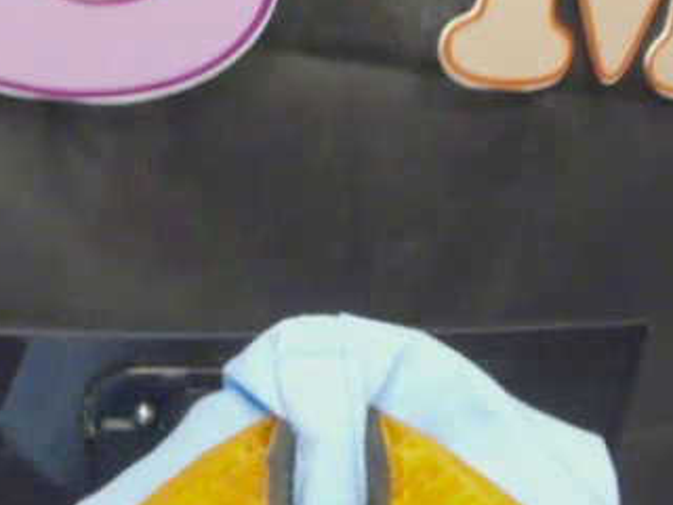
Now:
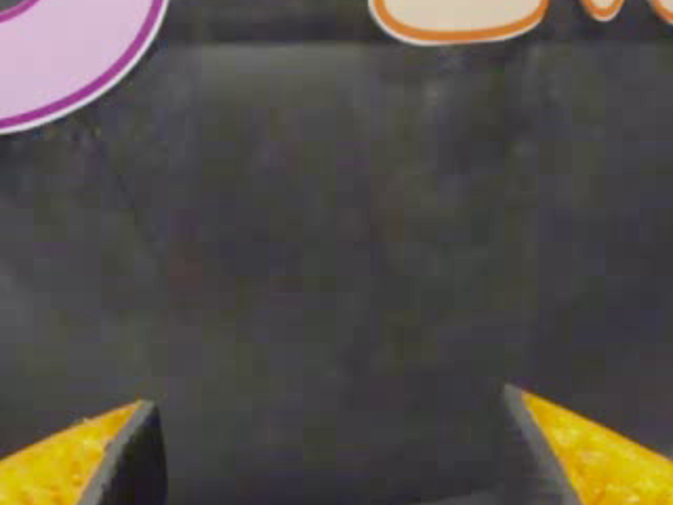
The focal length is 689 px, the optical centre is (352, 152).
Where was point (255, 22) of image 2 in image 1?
[335, 41]
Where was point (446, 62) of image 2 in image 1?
[480, 98]
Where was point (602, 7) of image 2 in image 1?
[609, 72]
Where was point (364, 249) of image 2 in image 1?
[381, 241]
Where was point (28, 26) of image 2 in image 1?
[140, 12]
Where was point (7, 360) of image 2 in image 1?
[52, 302]
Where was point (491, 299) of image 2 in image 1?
[470, 294]
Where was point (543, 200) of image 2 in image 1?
[527, 220]
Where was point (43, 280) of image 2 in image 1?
[103, 236]
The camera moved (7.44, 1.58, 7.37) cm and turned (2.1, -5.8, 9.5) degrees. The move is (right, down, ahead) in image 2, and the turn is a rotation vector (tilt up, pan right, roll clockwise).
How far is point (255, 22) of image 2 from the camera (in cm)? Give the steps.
Match in image 1: (335, 41)
Lens distortion: too large to triangulate
Depth by eye ≈ 36.2 cm
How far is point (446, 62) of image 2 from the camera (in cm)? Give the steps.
Match in image 1: (480, 98)
Lens distortion: too large to triangulate
Depth by eye ≈ 38.7 cm
